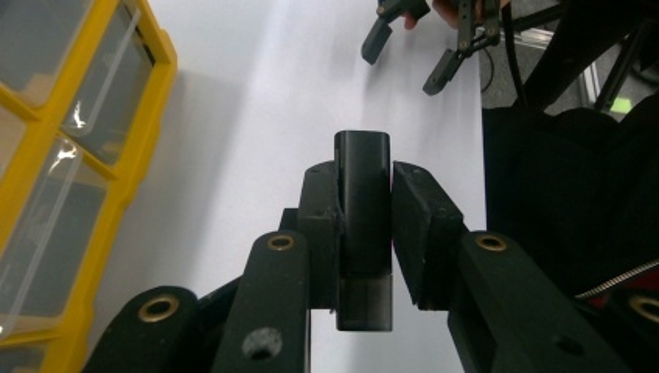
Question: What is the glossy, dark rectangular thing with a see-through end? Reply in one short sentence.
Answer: It is a small black block-shaped item, with a translucent section at one end.

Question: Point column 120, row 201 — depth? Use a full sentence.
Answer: Point column 120, row 201 appears at a camera distance of 0.28 m.

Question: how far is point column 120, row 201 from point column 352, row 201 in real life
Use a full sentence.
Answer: The estimated distance from point column 120, row 201 to point column 352, row 201 is 0.26 m.

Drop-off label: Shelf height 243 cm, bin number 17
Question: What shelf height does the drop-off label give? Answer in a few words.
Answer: 243 cm

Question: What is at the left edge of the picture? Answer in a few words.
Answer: A yellow-framed case with clear compartments

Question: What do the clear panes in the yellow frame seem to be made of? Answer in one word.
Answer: Plastic

